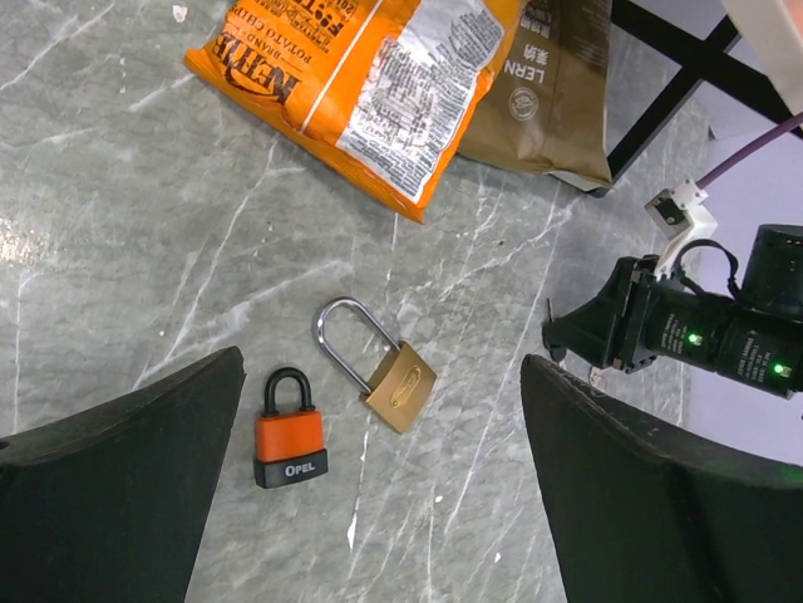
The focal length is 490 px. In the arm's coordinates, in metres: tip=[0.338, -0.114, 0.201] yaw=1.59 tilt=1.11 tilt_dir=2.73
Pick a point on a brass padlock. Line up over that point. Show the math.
Brass padlock: at (397, 390)
Spot straight below the gripper: (190, 349)
Error right in the picture ~ 0.146 m
Error up in the picture ~ -0.031 m
Picture right, in the arm's axes = (cos(yaw), sin(yaw)) = (cos(1.59), sin(1.59)) = (-0.019, 1.000)
Picture up, in the arm's axes = (-sin(yaw), cos(yaw)) = (-1.000, -0.019)
Move = error right * picture right + error up * picture up = 0.146 * (-0.019, 1.000) + (-0.031) * (-1.000, -0.019) = (0.028, 0.147) m
Goal = tip + move = (0.338, -0.114) + (0.028, 0.147) = (0.366, 0.033) m
Distance to move = sqrt(0.028**2 + 0.147**2) = 0.150 m
Already lined up (within 0.02 m)? 0.150 >= 0.02, so no
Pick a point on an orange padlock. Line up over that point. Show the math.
Orange padlock: at (291, 451)
Spot straight below the gripper: (190, 349)
Error right in the picture ~ 0.058 m
Error up in the picture ~ -0.064 m
Picture right, in the arm's axes = (cos(yaw), sin(yaw)) = (cos(1.59), sin(1.59)) = (-0.019, 1.000)
Picture up, in the arm's axes = (-sin(yaw), cos(yaw)) = (-1.000, -0.019)
Move = error right * picture right + error up * picture up = 0.058 * (-0.019, 1.000) + (-0.064) * (-1.000, -0.019) = (0.063, 0.059) m
Goal = tip + move = (0.338, -0.114) + (0.063, 0.059) = (0.401, -0.055) m
Distance to move = sqrt(0.063**2 + 0.059**2) = 0.086 m
Already lined up (within 0.02 m)? 0.086 >= 0.02, so no
